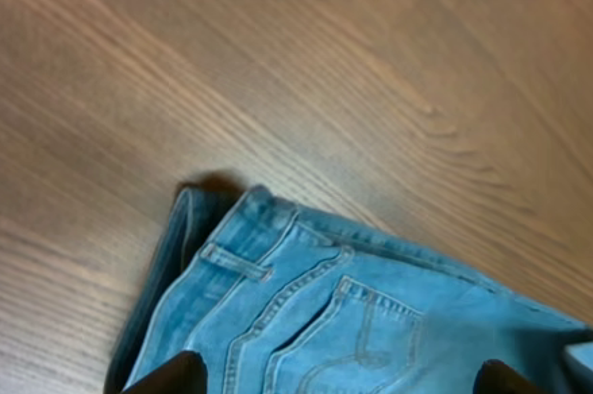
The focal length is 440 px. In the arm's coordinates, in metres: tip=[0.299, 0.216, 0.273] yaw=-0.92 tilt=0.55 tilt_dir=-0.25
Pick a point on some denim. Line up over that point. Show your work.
Denim: pixel (346, 327)
Spot straight below the gripper: (188, 221)
Error right in the image ≈ 0.138 m
Error up in the image ≈ -0.109 m
Image right, in the arm's axes = (cos(yaw), sin(yaw)) = (cos(-0.92), sin(-0.92)) = (0.606, -0.796)
Image up, in the arm's axes = (-sin(yaw), cos(yaw)) = (0.796, 0.606)
Move = error right · image right + error up · image up = 0.138 · (0.606, -0.796) + (-0.109) · (0.796, 0.606) = (-0.003, -0.176) m
New position = tip + move = (0.299, 0.216) + (-0.003, -0.176) = (0.296, 0.040) m
Length of the move = √((-0.003)² + (-0.176)²) = 0.176 m
Lined up already (within 0.02 m)? 0.176 ≥ 0.02, so no
